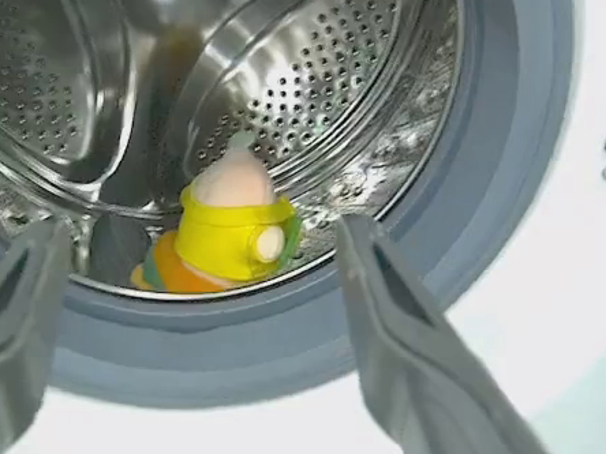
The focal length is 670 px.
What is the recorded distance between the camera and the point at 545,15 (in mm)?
299

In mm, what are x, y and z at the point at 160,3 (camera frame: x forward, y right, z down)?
(629, -140, -218)

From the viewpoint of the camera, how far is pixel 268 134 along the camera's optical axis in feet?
2.333

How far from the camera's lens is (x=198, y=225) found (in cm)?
52.0

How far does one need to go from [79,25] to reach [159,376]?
1.332ft

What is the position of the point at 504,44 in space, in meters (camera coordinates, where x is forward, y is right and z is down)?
(0.315, 0.091, -0.084)

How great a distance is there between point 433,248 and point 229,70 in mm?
380

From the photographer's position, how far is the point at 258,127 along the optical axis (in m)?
0.708

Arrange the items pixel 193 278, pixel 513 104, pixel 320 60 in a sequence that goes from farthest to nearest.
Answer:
pixel 320 60 > pixel 193 278 > pixel 513 104

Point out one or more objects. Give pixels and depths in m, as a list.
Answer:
- shiny steel drum (33, 38): 0.606 m

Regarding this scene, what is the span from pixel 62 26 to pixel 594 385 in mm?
535

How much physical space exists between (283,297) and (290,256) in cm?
8.2

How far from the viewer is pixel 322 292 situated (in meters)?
0.426

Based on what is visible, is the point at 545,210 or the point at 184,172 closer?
the point at 545,210

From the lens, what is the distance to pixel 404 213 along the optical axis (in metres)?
0.398

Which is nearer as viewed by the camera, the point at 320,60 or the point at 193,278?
the point at 193,278

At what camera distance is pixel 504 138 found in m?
0.333

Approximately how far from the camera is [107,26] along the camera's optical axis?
2.065 feet
